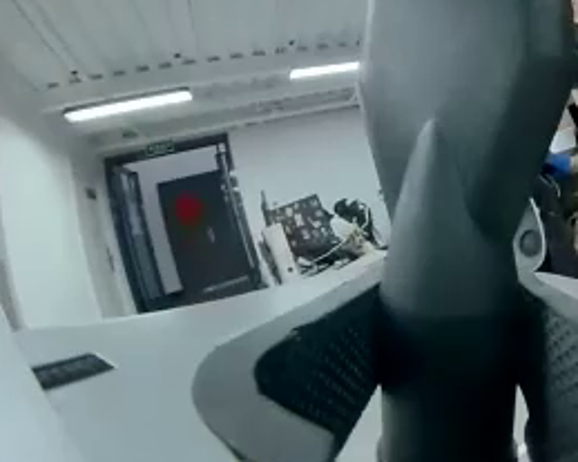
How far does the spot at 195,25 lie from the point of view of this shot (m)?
Depth: 3.04 m.
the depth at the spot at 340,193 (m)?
The camera is 5.88 m from the spot at 340,193.
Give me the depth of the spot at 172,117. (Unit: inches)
Roughly 207 in.
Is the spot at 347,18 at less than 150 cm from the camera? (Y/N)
N.
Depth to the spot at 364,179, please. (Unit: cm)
Roughly 587 cm from the viewpoint.
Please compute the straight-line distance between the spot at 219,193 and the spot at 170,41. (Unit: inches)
They're about 128 in apart.
